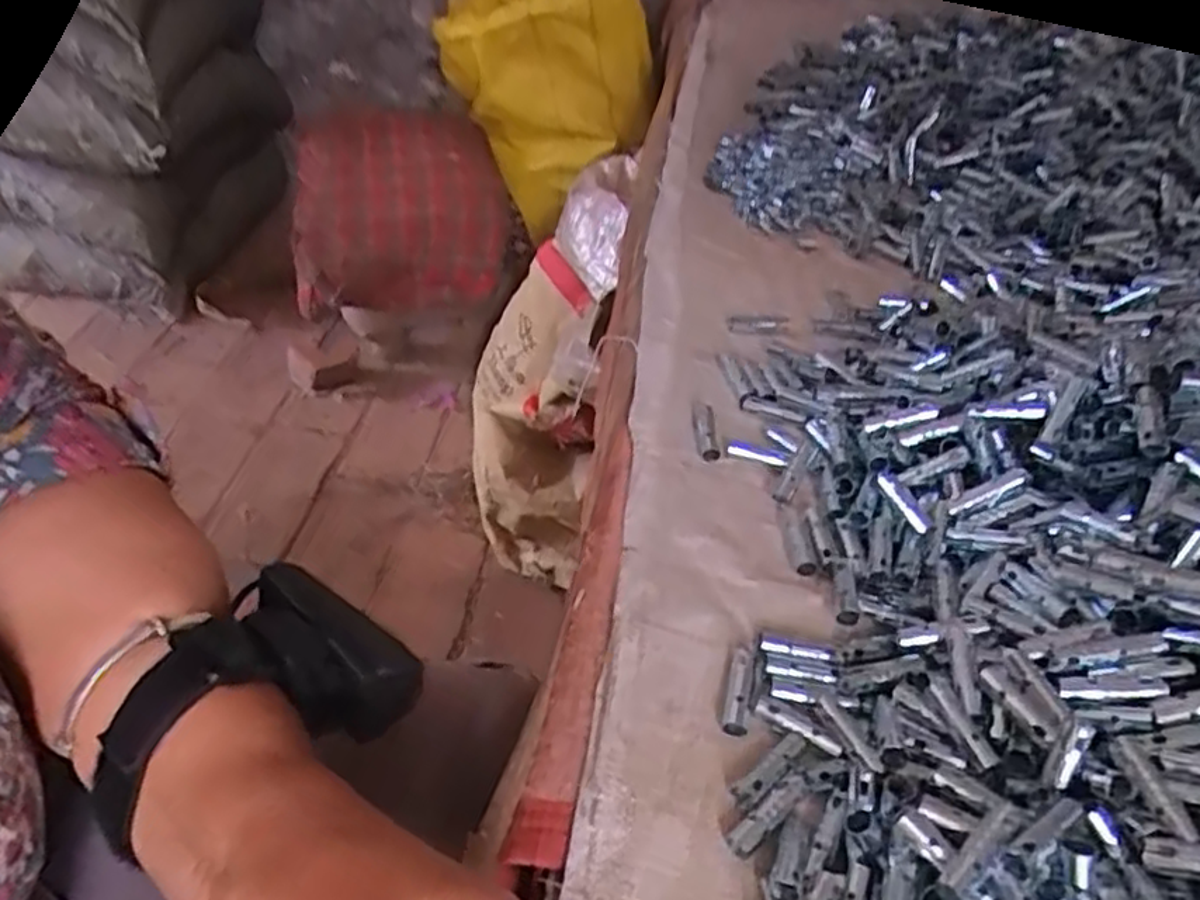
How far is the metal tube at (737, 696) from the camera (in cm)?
37.1
